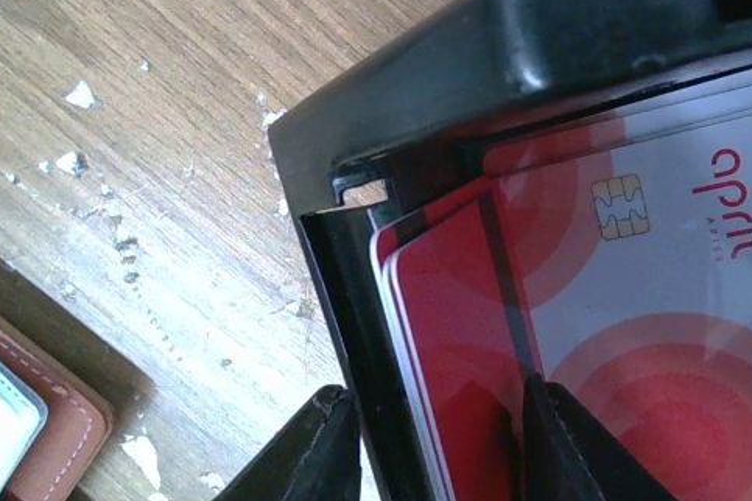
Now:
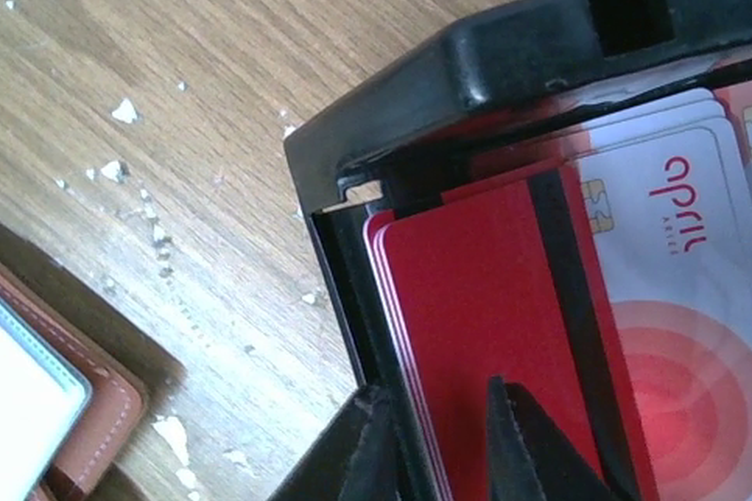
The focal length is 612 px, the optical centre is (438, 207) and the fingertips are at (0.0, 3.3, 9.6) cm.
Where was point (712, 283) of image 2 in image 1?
out of view
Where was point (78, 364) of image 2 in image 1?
[32, 383]
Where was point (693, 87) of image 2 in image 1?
[748, 68]
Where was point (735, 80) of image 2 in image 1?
out of view
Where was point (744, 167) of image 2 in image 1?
out of view
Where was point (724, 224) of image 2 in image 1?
out of view
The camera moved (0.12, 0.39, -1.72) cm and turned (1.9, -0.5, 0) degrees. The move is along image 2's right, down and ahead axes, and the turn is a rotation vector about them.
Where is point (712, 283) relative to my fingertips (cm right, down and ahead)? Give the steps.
Same point in image 1: out of view, so can't triangulate
Depth: about 11.1 cm
Right of the camera = (x - centre x) * depth / focal length = (712 - 438) * 11.1 / 612 = 5.0 cm
Down from the camera = (y - centre y) * depth / focal length = (283 - 207) * 11.1 / 612 = 1.4 cm
From the fingertips = (right, down, depth) - fingertips = (5.0, 1.4, 11.1) - (0.0, 3.3, 9.6) = (5.0, -1.9, 1.5) cm
Between the fingers? no
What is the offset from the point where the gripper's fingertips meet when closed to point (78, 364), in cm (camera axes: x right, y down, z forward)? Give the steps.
Same point in image 1: (32, 383)
Lens distortion: small
Corrected for the turn = (32, 383) rotated by (-1.9, 0.5, 0) degrees = (36, 404)
Disparity in x = 36 - 78 = -42 px
Pixels from centre = 36 - 438 = -402 px
Depth = (focal length * move right - pixels from centre * move ahead) / disparity = (612 * 0.12 - (-402) * (-1.72)) / (-42) = (73.44 - 691.44) / (-42) = -618 / (-42) = 14.7 cm
Right of the camera: about -8.8 cm
Down from the camera: about 3.8 cm
From the fingertips = (right, down, depth) - fingertips = (-8.8, 3.8, 14.7) - (0.0, 3.3, 9.6) = (-8.8, 0.5, 5.1) cm
Between the fingers? no
